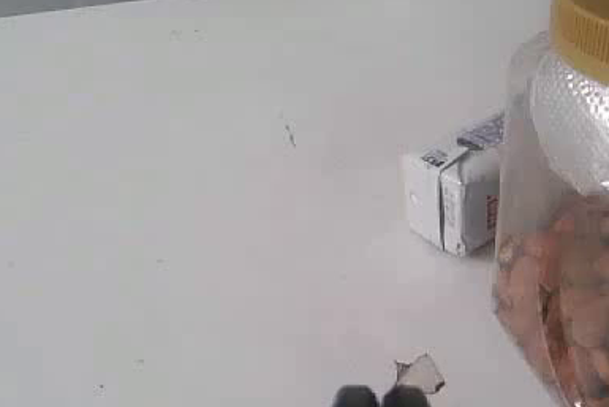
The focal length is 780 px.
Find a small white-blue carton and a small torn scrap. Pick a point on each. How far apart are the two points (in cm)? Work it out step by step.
Small white-blue carton: at (454, 193), depth ≈ 35.2 cm
Small torn scrap: at (421, 374), depth ≈ 32.1 cm
Gap in the image plane ≈ 7.8 cm
Depth gap = 35.2 - 32.1 = 3.1 cm
Straight-line distance = √(gap in the image plane² + depth gap²) = √(7.8² + 3.1²) = 8.4 cm
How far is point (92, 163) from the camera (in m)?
0.462
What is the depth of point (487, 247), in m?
0.388
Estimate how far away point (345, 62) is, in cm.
56.7
